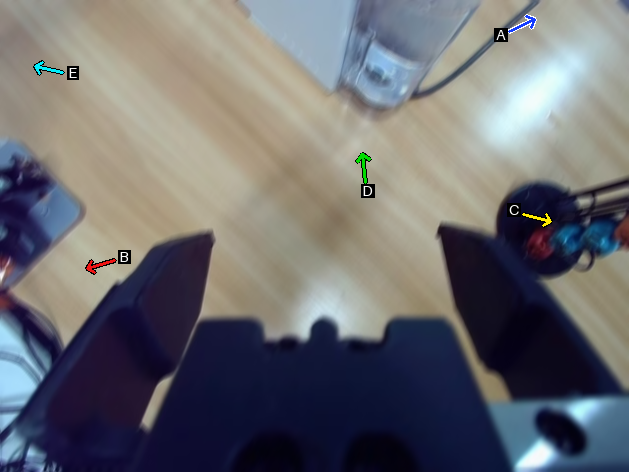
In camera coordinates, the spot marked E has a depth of 296 mm.
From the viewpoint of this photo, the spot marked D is 327 mm away.
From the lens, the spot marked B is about 288 mm away.
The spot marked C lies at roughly 296 mm from the camera.
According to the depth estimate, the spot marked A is 363 mm from the camera.
